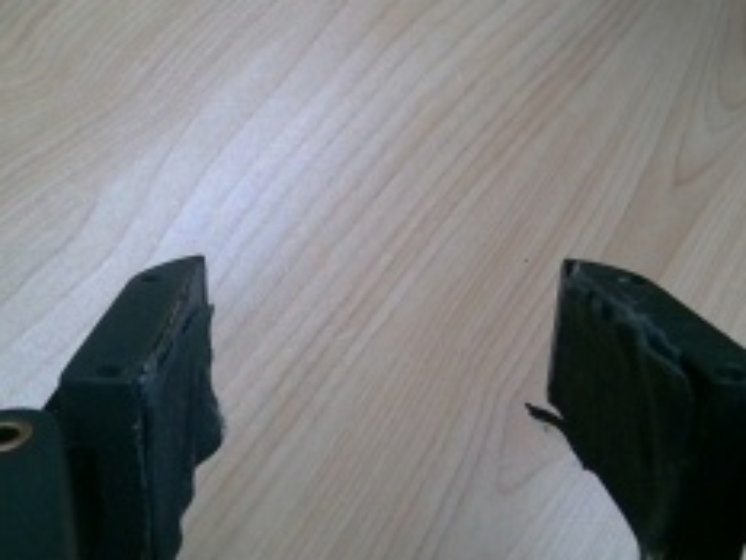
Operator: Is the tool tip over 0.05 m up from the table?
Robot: yes
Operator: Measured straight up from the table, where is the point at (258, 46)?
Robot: 0.000 m
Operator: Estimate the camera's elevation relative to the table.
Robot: 0.170 m
